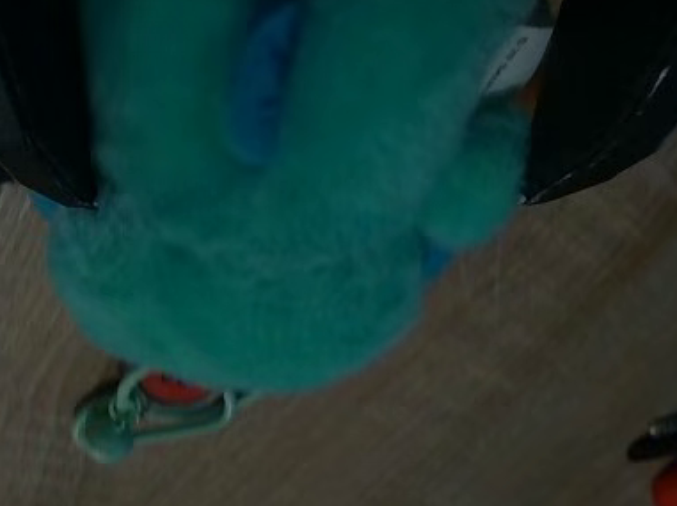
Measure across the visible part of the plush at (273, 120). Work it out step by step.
Real size ≈ 5.7 cm
Opposite edges: (94, 104), (525, 143)
Size in pixels = √((525 − 94)² + (143 − 104)²) = 433 px
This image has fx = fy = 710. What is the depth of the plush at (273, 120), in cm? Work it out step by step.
Distance from the camera = focal length × real size ÷ size in pixels = 710 × 5.7 ÷ 433 = 9.3 cm
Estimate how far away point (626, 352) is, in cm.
23.5
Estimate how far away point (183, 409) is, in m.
0.187
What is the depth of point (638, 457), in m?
0.276
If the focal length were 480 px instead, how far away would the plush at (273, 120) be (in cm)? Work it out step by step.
Distance from the camera = focal length × real size ÷ size in pixels = 480 × 5.7 ÷ 433 = 6.3 cm
